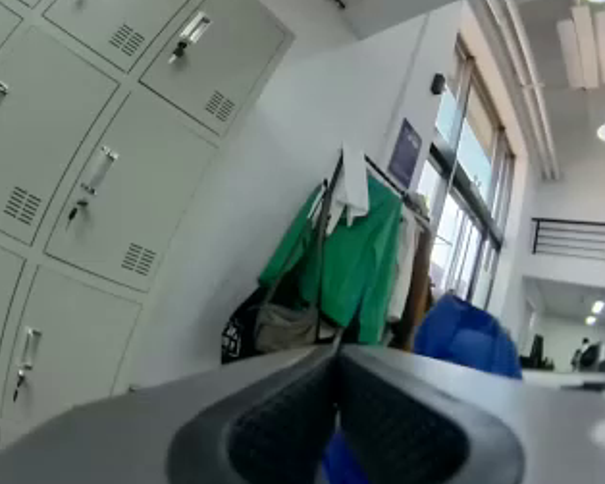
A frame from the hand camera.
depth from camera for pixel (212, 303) 1268 mm.
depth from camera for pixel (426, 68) 2023 mm.
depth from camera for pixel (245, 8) 700 mm.
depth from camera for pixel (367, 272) 1233 mm.
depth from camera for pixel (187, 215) 736 mm.
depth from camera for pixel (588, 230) 3840 mm.
